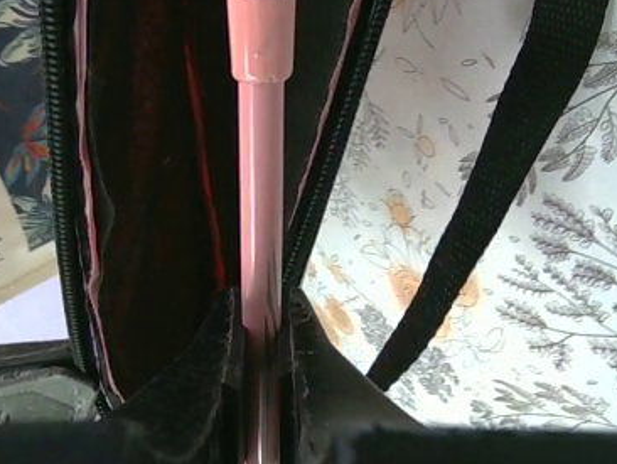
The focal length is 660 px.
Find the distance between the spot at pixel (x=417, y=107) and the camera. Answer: It's 25.3 cm away.
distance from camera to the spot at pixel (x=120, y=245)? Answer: About 14.7 cm.
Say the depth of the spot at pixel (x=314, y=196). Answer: Maybe 15.0 cm.
